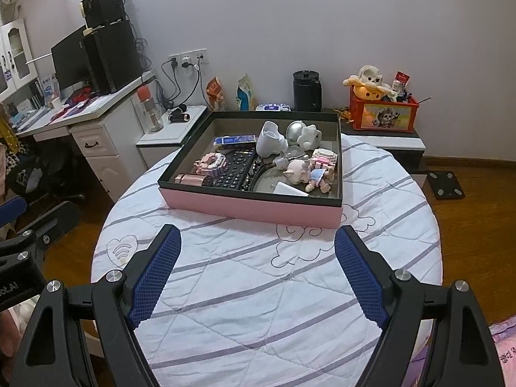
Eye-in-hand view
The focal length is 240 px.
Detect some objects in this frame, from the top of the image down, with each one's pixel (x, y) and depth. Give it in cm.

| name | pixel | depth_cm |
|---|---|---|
| red toy box | [373, 115] | 97.6 |
| white plush toy | [310, 138] | 41.9 |
| blue toothpaste box | [247, 141] | 45.1 |
| black remote control | [240, 162] | 42.1 |
| black bathroom scale | [444, 185] | 114.6 |
| pink box | [323, 210] | 29.1 |

